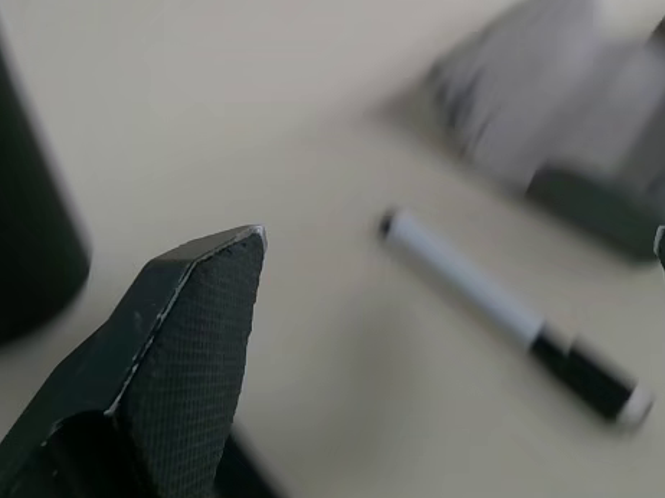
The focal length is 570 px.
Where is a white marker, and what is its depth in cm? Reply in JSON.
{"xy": [612, 393], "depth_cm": 17.3}
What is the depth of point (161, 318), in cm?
6.4
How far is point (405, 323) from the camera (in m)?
0.188
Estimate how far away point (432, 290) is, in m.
0.198
